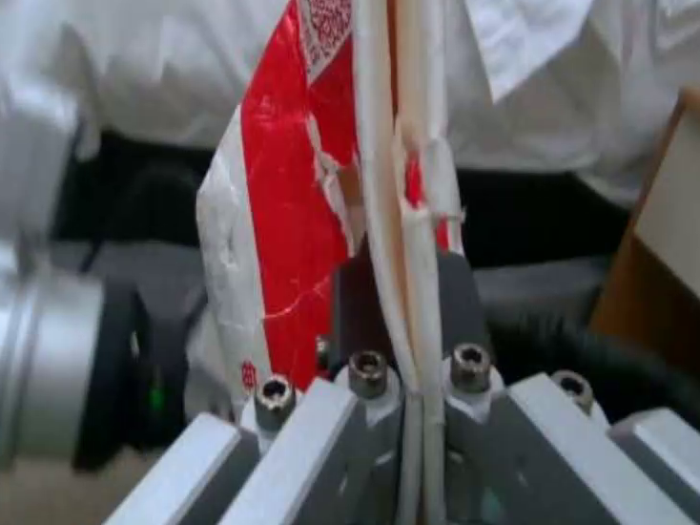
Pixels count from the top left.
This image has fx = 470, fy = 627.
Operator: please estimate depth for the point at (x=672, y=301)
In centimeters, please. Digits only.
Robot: 75.5
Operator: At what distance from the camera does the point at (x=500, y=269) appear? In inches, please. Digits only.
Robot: 29.0
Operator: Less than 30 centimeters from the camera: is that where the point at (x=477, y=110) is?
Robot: No
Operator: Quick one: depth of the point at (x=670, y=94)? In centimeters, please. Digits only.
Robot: 70.2
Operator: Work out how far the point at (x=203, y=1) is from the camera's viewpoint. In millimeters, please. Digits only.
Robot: 474
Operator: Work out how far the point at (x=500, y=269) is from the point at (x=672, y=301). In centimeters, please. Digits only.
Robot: 28.9
